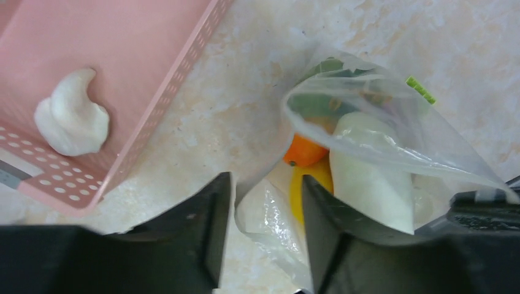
What's the remaining forward stroke to the pink basket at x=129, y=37, in millimetres? -> around 212 millimeters
Please say if the pink basket is on the left or right of the tool. -> left
